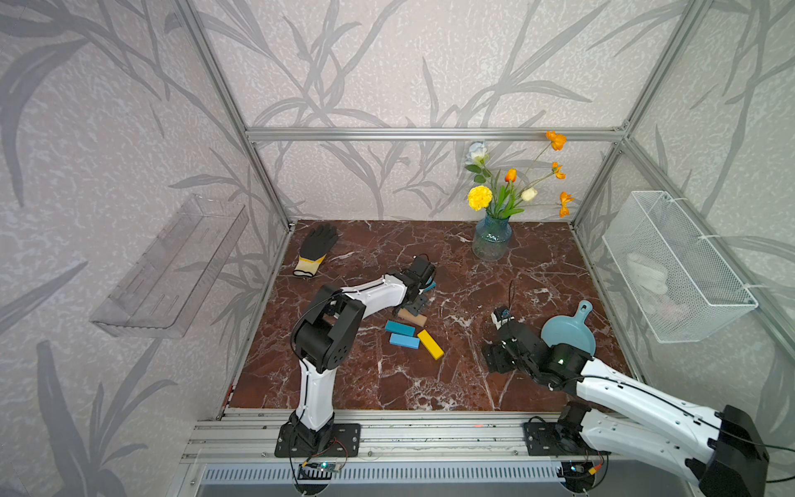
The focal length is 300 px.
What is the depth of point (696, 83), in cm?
74.7
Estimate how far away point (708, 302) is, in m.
0.58
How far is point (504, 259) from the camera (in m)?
1.12
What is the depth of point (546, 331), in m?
0.93
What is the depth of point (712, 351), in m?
0.71
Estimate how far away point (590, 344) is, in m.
0.91
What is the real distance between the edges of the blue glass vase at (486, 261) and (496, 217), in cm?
18.7
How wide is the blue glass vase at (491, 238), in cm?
11.2
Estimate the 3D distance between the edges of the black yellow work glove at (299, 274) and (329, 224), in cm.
24.0
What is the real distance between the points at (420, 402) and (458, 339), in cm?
21.3
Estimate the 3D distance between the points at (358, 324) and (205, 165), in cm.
65.5
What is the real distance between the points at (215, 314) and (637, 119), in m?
1.36
